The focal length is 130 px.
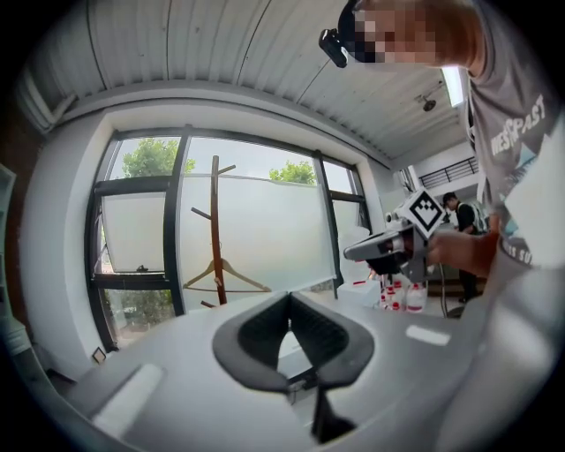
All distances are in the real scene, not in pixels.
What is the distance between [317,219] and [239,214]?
930 mm

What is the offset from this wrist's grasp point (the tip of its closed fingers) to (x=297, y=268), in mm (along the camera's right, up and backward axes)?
(130, -414, -1295)

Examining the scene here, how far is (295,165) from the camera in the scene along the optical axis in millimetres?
1684

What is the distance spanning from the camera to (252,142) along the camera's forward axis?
142.3cm

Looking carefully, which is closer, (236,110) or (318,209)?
(236,110)

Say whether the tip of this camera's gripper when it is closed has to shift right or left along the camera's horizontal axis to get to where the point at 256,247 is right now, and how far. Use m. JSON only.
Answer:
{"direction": "left", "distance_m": 0.277}

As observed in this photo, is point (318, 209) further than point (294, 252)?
Yes

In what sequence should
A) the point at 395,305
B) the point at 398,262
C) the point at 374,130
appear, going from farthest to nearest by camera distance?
the point at 374,130 → the point at 395,305 → the point at 398,262

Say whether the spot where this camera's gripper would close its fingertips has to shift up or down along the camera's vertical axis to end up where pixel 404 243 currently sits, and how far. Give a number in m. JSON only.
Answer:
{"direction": "up", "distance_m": 0.023}

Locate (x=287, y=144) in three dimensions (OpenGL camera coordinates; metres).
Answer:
(0.039, 1.081, -1.602)

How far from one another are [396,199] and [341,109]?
1.494 metres

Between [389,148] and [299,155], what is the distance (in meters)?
2.037

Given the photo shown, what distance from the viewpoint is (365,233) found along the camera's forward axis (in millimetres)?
1022

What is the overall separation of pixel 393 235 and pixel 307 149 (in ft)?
6.287

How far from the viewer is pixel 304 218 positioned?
1.554 meters

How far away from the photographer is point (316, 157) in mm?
1761

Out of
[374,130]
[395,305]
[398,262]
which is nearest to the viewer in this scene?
[398,262]

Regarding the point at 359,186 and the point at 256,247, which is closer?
the point at 256,247

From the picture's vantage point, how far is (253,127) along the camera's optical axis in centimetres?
128.7

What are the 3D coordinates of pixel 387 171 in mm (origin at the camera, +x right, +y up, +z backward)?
(2241, 1186, -2373)

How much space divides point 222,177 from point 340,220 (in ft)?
5.250

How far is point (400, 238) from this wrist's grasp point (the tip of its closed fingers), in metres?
0.207

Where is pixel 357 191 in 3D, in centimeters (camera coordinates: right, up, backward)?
(130.0, 61.7, -214.6)

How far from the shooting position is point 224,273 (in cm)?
109.6

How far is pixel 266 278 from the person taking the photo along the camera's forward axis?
124.6 centimetres

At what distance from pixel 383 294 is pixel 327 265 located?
2.716ft

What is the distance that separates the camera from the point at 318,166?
1749 millimetres
